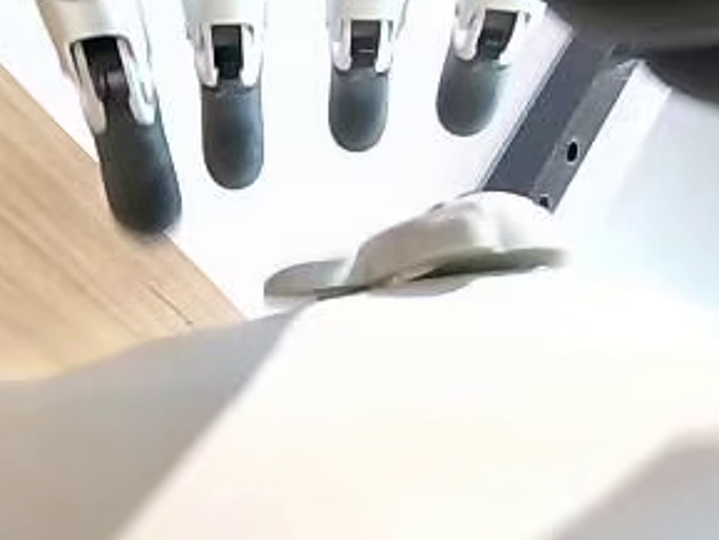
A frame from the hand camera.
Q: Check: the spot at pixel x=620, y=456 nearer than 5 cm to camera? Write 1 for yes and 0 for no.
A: 0
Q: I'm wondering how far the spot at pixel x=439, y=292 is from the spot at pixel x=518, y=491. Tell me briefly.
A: Approximately 2.7 cm.
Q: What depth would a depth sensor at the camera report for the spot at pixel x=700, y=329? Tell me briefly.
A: About 8.3 cm from the camera.
